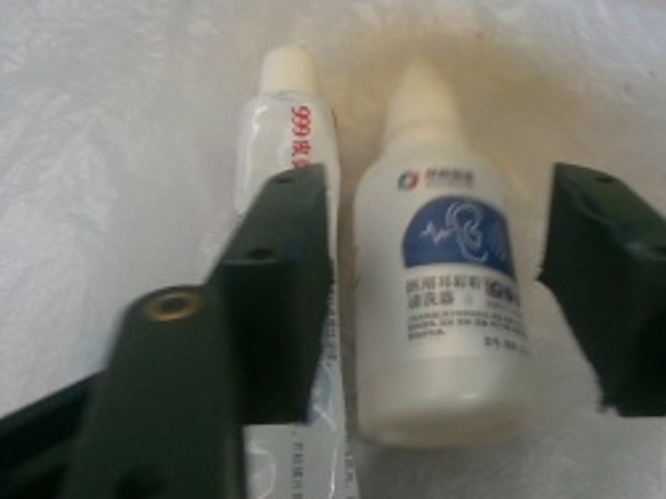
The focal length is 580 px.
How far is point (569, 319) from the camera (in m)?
0.10
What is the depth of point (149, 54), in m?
0.14
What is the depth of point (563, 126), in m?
0.15
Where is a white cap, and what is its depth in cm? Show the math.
Pixel: (290, 65)
Endpoints: (261, 70), (314, 70)
Span in pixels = 314 - 261 = 53 px
Real span ~ 1.3 cm
Distance = focal length * real span / span in pixels = 580 * 1.3 / 53 = 14.2 cm
